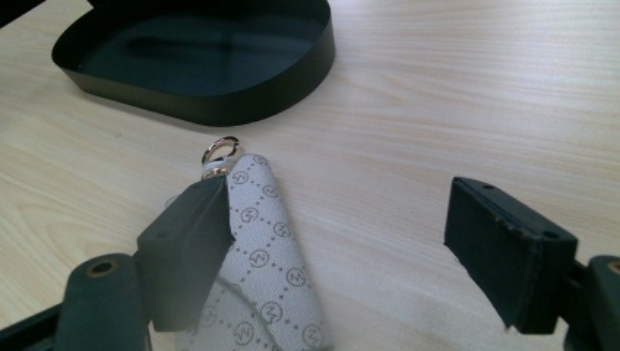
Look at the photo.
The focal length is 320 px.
As the crow flies, point (541,27) to the pouch at pixel (271,256) is 25.6 centimeters.
As the crow flies, the tray at pixel (220,110) to point (395,263) is 15.3 centimeters.
As the crow flies, point (408,212) to point (370,236) is 2.4 centimeters.
As the crow flies, point (152,76) to point (386,313) is 28.5 centimeters.
Comparing point (395,263) with the tray at pixel (220,110), the object at greater depth is the tray at pixel (220,110).
In this photo, of the pouch at pixel (271,256) and point (541,27), the one closer to the camera is the pouch at pixel (271,256).
Along the camera's viewing axis, point (228,259) is 14.0 centimeters out.
